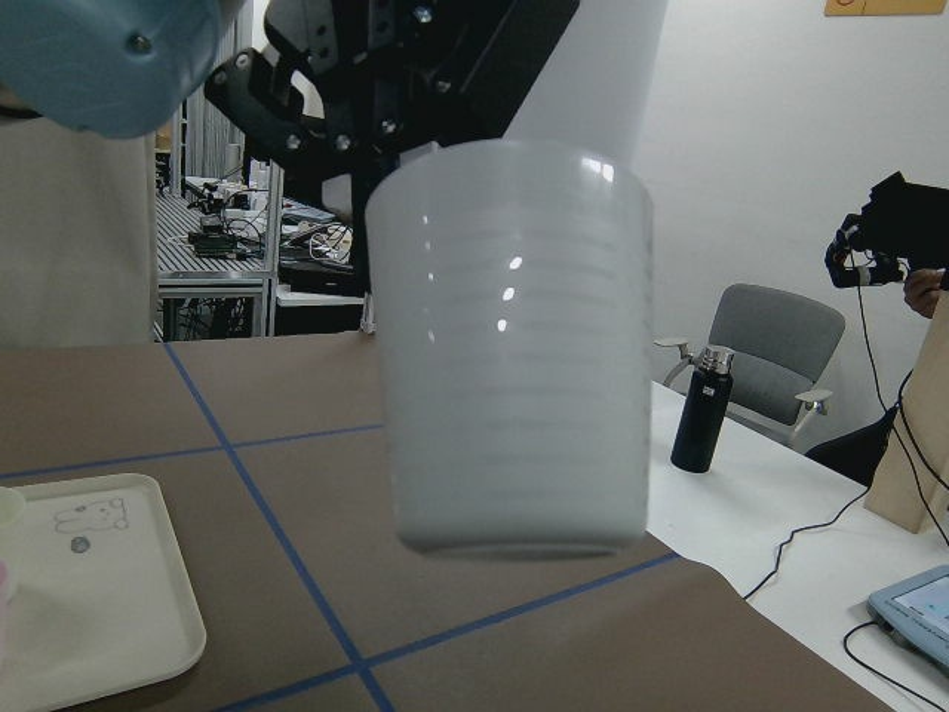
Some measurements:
### How long is the white IKEA cup located at [512, 248] from one end to the other?
89 millimeters

### Planning a pinch grasp: is the white IKEA cup located at [512, 248] narrower than the 100 millimeters finger gap? True or false?
true

